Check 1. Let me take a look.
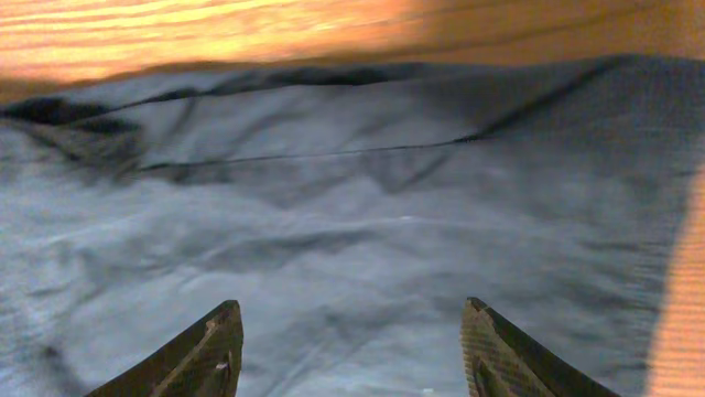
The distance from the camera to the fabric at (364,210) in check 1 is 20.4 cm.
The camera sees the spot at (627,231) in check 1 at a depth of 17.9 cm.
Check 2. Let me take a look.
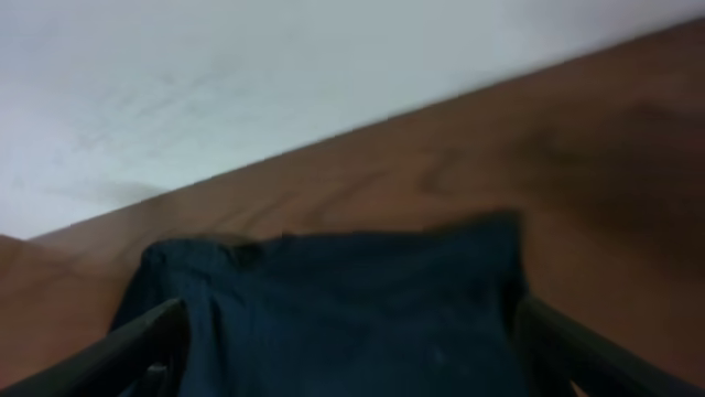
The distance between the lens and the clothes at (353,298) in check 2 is 32.4 cm.
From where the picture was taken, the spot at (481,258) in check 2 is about 27.5 cm away.
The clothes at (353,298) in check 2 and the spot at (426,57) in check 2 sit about 22.3 cm from each other.
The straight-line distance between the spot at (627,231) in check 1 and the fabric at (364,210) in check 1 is 13.5 cm.
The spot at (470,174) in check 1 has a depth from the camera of 18.8 cm.
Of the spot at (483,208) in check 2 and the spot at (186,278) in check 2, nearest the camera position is the spot at (483,208) in check 2.
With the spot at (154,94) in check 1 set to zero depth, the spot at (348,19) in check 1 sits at -3.1 cm.
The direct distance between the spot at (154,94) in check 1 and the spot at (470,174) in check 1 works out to 18.9 cm.
